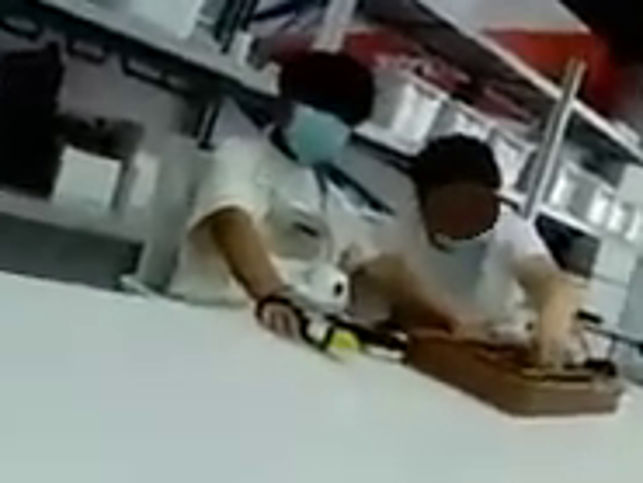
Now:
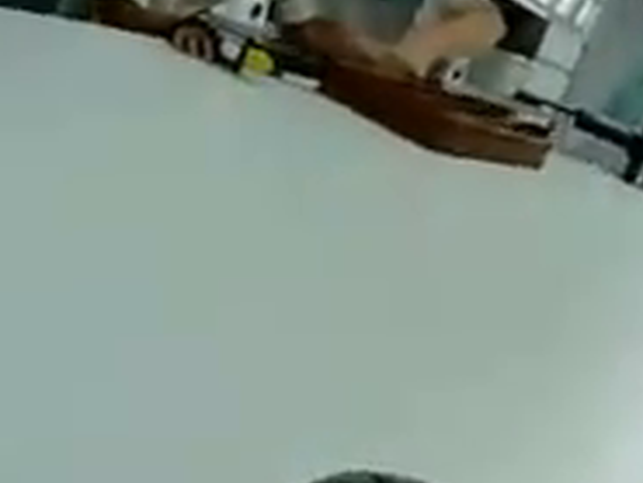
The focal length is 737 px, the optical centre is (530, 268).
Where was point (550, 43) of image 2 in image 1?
[604, 259]
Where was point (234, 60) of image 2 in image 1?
[322, 340]
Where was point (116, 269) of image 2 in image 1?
out of view
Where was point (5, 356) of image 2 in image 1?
out of view
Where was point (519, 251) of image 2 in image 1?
out of view
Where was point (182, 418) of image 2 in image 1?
out of view
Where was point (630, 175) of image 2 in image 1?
out of view
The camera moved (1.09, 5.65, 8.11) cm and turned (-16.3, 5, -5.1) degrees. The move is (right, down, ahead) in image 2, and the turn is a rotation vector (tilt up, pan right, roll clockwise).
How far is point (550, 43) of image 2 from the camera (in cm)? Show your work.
In image 1: (604, 259)
Lens distortion: too large to triangulate
Estimated depth ≈ 460.4 cm
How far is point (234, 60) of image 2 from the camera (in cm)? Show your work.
In image 1: (322, 340)
Lens distortion: too large to triangulate
Estimated depth ≈ 90.7 cm
